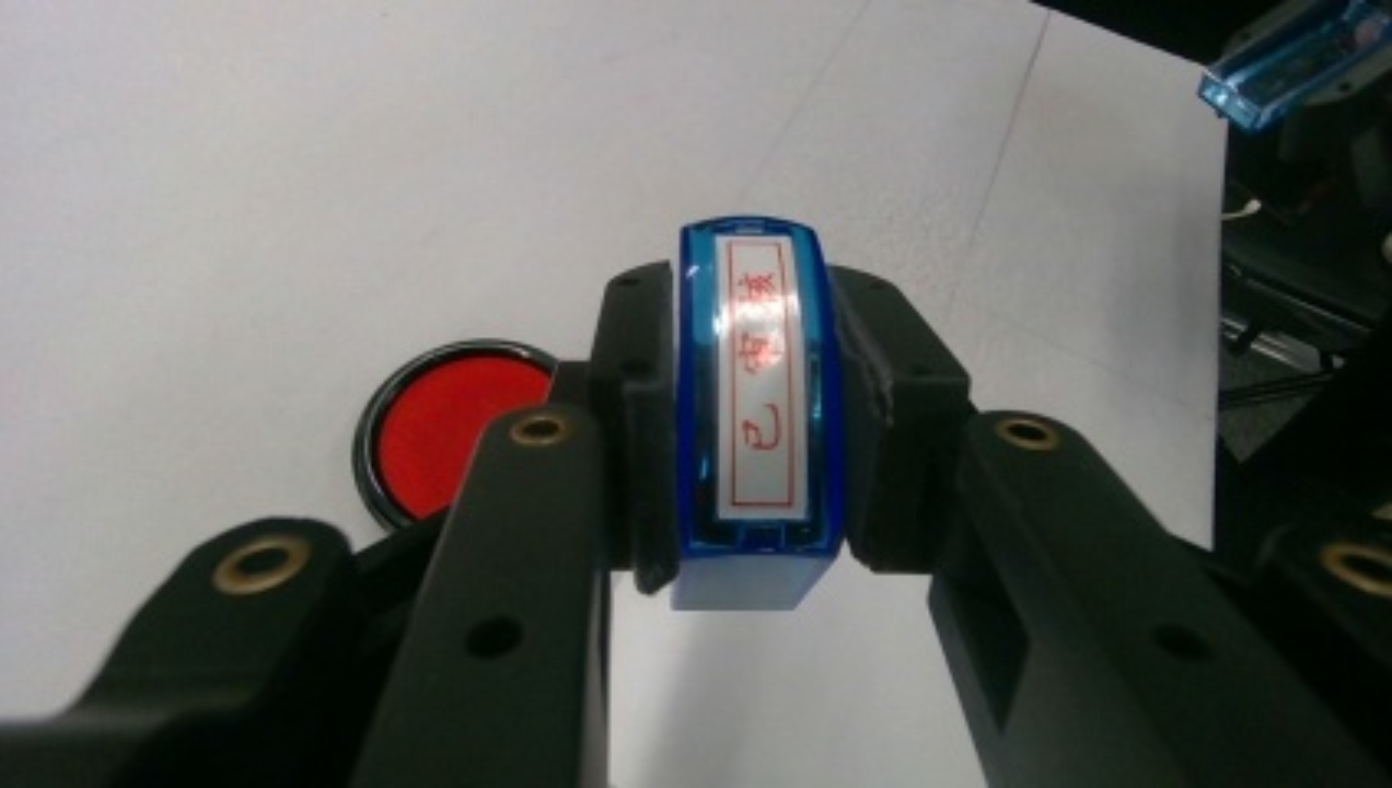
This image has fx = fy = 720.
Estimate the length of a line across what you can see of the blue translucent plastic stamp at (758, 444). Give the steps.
Real size ~ 6.2 cm
Edge pixels: (757, 609), (761, 219)
Size in pixels = sqrt((761 - 757)**2 + (609 - 219)**2) = 390 px
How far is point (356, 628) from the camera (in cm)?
6.5
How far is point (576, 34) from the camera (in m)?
0.32
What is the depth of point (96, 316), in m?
0.21
